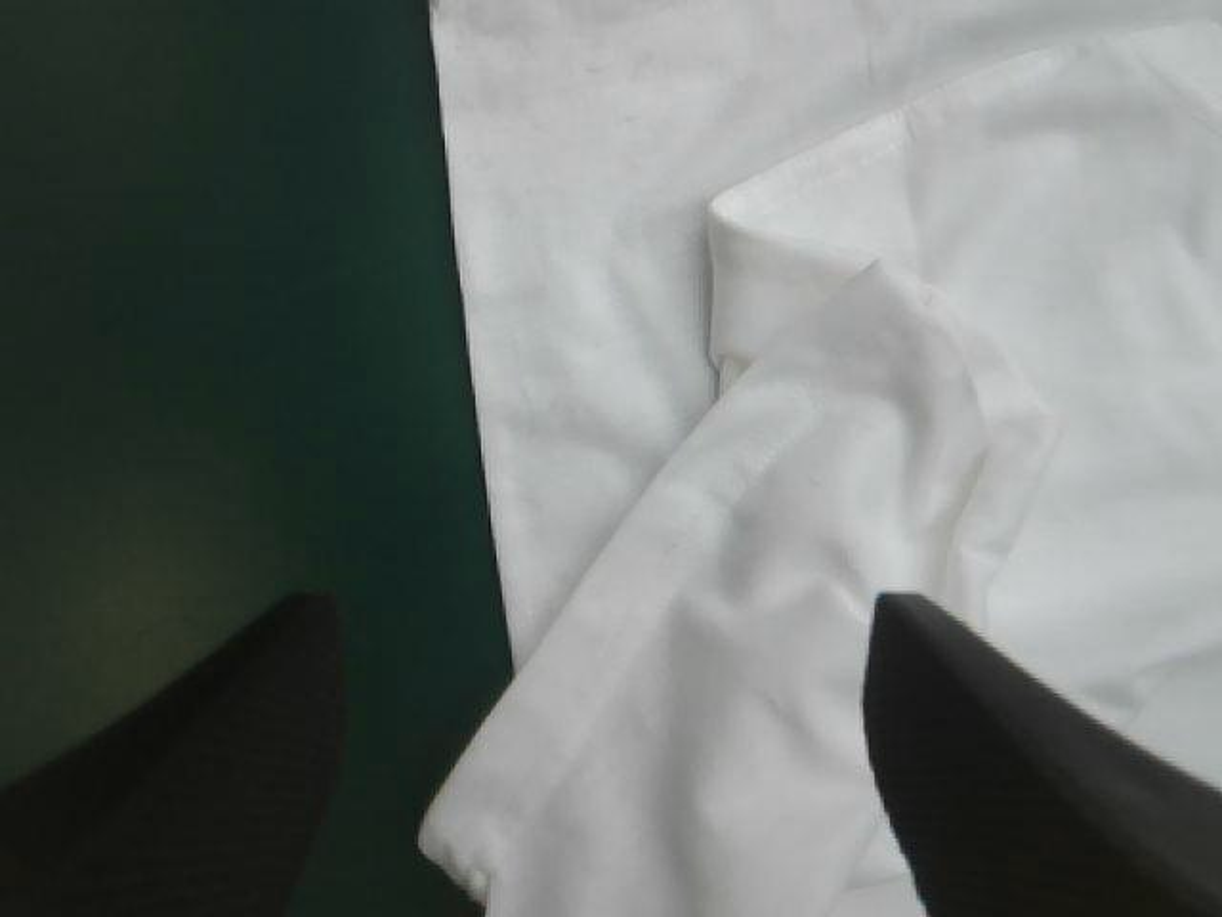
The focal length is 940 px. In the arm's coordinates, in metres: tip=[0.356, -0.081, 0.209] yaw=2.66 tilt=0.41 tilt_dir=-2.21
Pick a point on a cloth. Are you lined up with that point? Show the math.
Cloth: at (978, 276)
Going straight down, the gripper lands at: (575, 554)
Offset right in the picture ≈ 0.110 m
Offset up in the picture ≈ 0.072 m
Picture right, in the arm's axes = (cos(yaw), sin(yaw)) = (cos(2.66), sin(2.66)) = (-0.886, 0.463)
Picture up, in the arm's axes = (-sin(yaw), cos(yaw)) = (-0.463, -0.886)
Move = offset right × picture right + offset up × picture up = 0.110 × (-0.886, 0.463) + 0.072 × (-0.463, -0.886) = (-0.131, -0.013) m
New position = tip + move = (0.356, -0.081) + (-0.131, -0.013) = (0.225, -0.094) m
Distance to move = √((-0.131)² + (-0.013)²) = 0.132 m
Lined up (within 0.02 m)? 0.132 ≥ 0.02, so no
